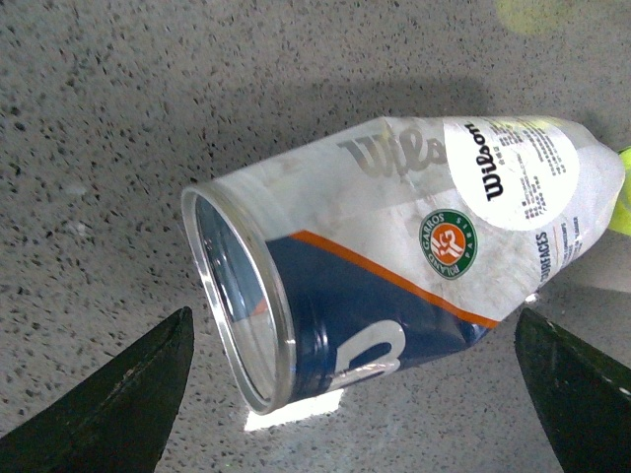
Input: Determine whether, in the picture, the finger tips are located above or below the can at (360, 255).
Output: In the picture, the finger tips are below the can at (360, 255).
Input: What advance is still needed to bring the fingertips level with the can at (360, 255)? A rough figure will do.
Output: The approach-axis offset between the TCP and the can at (360, 255) is 0.02 m.
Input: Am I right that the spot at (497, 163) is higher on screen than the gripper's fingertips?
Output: Yes.
